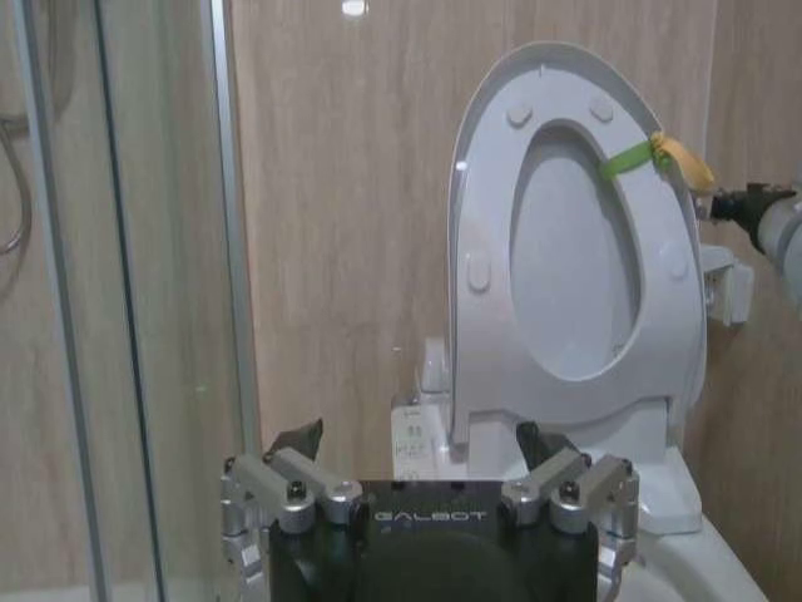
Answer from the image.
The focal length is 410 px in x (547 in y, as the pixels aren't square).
Can I get the width of the toilet lid?
[A] 50.8cm
[B] 36.1cm
Answer: B
What's the range from the camera to the toilet lid?
[A] 65.3cm
[B] 103.3cm
Answer: A
